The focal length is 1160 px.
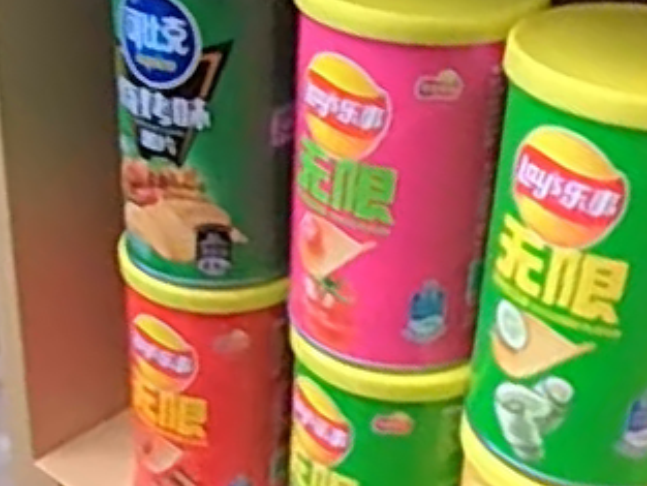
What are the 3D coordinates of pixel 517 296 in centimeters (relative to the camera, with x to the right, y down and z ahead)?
(5.0, 1.4, 29.7)

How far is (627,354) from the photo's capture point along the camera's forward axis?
0.288 metres

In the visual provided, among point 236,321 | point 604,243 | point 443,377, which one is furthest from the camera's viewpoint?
point 236,321

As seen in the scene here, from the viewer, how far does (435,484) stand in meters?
0.372

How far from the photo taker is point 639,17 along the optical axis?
30.5 cm

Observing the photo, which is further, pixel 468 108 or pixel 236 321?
pixel 236 321

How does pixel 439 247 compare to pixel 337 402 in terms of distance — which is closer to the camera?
pixel 439 247

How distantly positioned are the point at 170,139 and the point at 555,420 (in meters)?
0.147

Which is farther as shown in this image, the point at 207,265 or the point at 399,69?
the point at 207,265

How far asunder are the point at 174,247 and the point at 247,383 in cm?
6.2

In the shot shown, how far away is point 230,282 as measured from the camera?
1.269 ft

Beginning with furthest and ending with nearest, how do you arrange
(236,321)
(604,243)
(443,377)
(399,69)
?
1. (236,321)
2. (443,377)
3. (399,69)
4. (604,243)

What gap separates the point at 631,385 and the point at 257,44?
0.147 metres

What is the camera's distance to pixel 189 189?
370mm

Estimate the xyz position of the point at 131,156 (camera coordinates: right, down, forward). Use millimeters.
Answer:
(-63, -29, 380)

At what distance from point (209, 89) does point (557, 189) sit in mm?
123

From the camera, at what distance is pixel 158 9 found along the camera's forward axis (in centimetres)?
34.6

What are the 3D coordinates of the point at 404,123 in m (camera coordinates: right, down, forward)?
(0.021, -0.032, 0.309)

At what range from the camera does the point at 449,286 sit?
338 millimetres

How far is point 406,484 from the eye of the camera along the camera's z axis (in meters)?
0.372

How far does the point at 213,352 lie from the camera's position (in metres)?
0.401

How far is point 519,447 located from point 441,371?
0.152ft

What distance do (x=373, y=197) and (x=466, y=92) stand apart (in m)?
0.039
